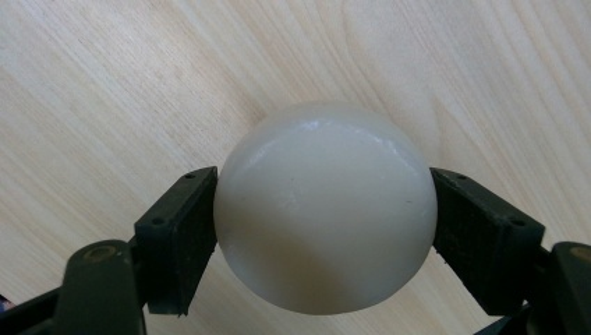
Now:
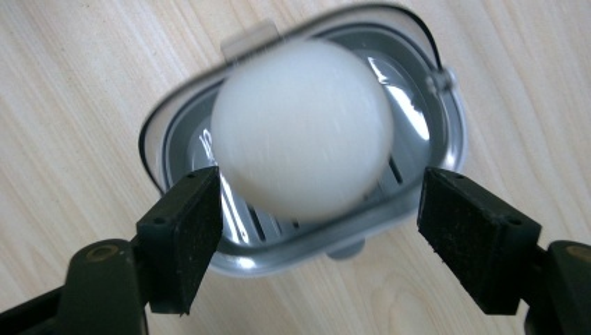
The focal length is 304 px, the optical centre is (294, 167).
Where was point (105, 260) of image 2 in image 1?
on the gripper
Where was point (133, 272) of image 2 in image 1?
on the gripper
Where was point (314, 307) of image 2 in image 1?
[239, 27]
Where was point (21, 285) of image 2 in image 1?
out of view
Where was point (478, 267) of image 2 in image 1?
on the gripper
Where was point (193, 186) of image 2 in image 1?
on the gripper
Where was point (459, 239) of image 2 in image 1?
on the gripper
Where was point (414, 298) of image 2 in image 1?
out of view
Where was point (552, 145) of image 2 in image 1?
out of view
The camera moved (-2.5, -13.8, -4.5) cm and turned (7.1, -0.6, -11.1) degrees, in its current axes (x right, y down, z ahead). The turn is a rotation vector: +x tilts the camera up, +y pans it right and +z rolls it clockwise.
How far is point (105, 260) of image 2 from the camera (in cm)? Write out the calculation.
Same point in image 1: it moves with the camera, so can't triangulate
Depth ≈ 6.2 cm
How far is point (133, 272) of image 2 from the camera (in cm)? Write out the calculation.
Same point in image 1: it moves with the camera, so can't triangulate
Depth ≈ 5.8 cm
